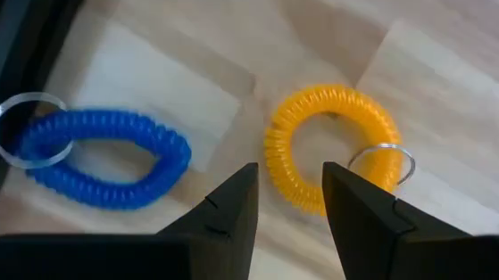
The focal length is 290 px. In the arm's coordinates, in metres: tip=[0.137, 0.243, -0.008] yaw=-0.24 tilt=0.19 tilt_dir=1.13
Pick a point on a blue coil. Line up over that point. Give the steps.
Blue coil: at (65, 127)
Going straight down, the gripper lands at: (292, 171)
Offset right in the picture ≈ -0.080 m
Offset up in the picture ≈ 0.020 m
Picture right, in the arm's axes = (cos(yaw), sin(yaw)) = (cos(-0.24), sin(-0.24)) = (0.971, -0.238)
Picture up, in the arm's axes = (-sin(yaw), cos(yaw)) = (0.238, 0.971)
Move = offset right × picture right + offset up × picture up = -0.080 × (0.971, -0.238) + 0.020 × (0.238, 0.971) = (-0.073, 0.038) m
Goal = tip + move = (0.137, 0.243) + (-0.073, 0.038) = (0.064, 0.281) m
Length of the move = √((-0.073)² + 0.038²) = 0.082 m
Lined up to begin with (within 0.02 m)? 0.082 ≥ 0.02, so no
